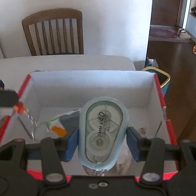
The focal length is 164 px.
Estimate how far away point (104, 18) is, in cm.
109.4
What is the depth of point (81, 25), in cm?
102.1
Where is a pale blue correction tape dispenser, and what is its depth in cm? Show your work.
Location: (104, 131)
Endpoints: (101, 170), (105, 97)
Size in pixels = √((105 − 101)² + (170 − 97)²) = 73 px
True size ≈ 5.9 cm
Depth = focal length × true size / size in pixels = 164 × 5.9 / 73 = 13.3 cm
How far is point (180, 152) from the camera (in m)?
0.078
